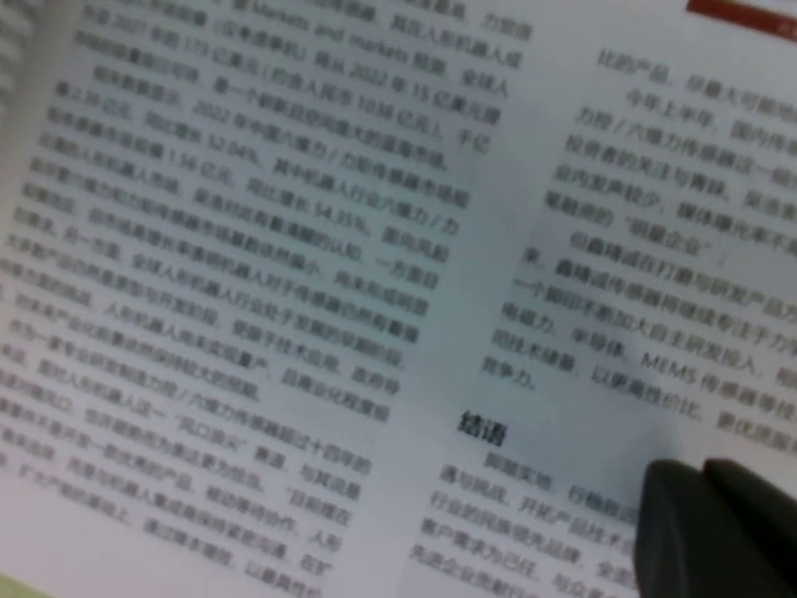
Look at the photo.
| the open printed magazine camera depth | 14 cm |
